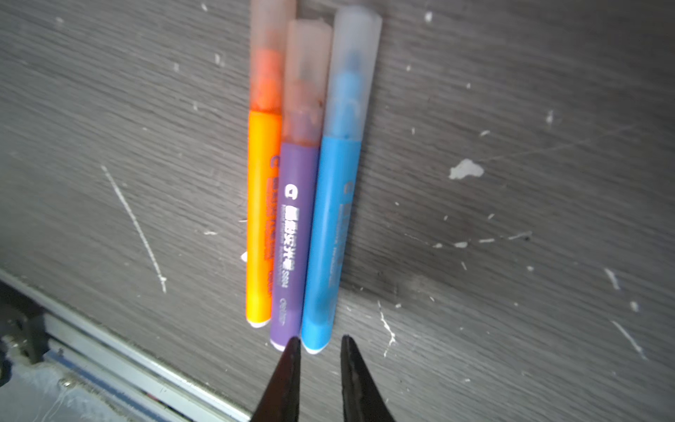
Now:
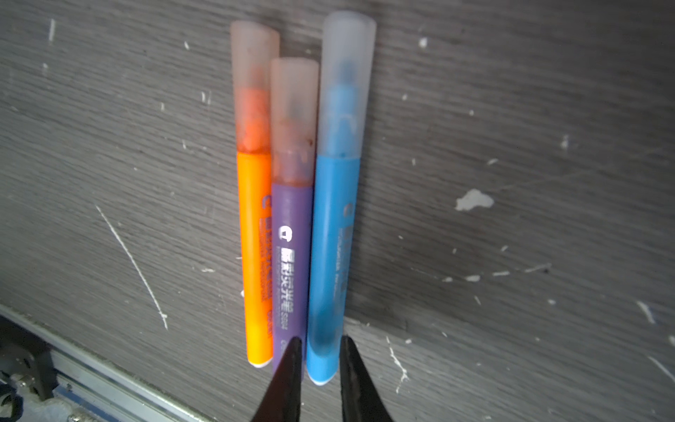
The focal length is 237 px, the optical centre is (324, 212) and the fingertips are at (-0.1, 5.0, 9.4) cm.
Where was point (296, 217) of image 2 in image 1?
[303, 177]
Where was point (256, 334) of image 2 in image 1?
[256, 293]
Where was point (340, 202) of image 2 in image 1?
[341, 180]
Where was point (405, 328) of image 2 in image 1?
[395, 293]
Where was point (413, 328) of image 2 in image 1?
[403, 293]
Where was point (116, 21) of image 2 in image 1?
out of view
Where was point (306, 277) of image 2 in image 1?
[307, 237]
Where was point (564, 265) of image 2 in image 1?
[543, 233]
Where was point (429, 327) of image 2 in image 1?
[418, 291]
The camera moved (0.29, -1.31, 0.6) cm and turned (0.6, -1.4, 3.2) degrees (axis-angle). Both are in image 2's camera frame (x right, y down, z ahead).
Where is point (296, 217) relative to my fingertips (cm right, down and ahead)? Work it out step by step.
In image 1: (303, 177)
Lens distortion: small
Without the rotation = (303, 177) rotated by (-0.6, 1.4, -3.2) degrees = (307, 181)
Parallax in y = 181 - 217 = -36 px
Pixels from centre = 181 - 212 = -31 px
Depth = (focal length * move down - pixels from centre * move ahead) / parallax = (237 * (-1.31) - (-31) * 0.6) / (-36) = (-310.47 - (-18.6)) / (-36) = -291.87 / (-36) = 8.1 cm
Right of the camera = (x - centre x) * depth / focal length = (296 - 324) * 8.1 / 237 = -1.0 cm
Down from the camera = (y - centre y) * depth / focal length = (217 - 212) * 8.1 / 237 = 0.2 cm
Offset = (right, down, depth) - fingertips = (-1.0, 0.2, 8.1) - (-0.1, 5.0, 9.4) = (-0.9, -4.8, -1.3) cm
Between the fingers? no
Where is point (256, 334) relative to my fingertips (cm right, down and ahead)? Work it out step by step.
In image 1: (256, 293)
Lens distortion: small
Without the rotation = (256, 293) rotated by (-0.6, 1.4, -3.2) degrees = (267, 299)
Parallax in y = 299 - 334 = -35 px
Pixels from centre = 299 - 212 = 87 px
Depth = (focal length * move down - pixels from centre * move ahead) / parallax = (237 * (-1.31) - 87 * 0.6) / (-35) = (-310.47 - 52.2) / (-35) = -362.67 / (-35) = 10.4 cm
Right of the camera: about -2.9 cm
Down from the camera: about 5.0 cm
Offset = (right, down, depth) - fingertips = (-2.9, 5.0, 10.4) - (-0.1, 5.0, 9.4) = (-2.8, 0.0, 1.0) cm
Between the fingers? maybe
